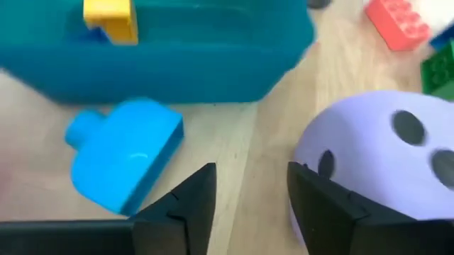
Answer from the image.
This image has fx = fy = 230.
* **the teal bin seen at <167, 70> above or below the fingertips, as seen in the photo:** Above.
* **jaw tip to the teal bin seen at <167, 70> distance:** 7.2 cm.
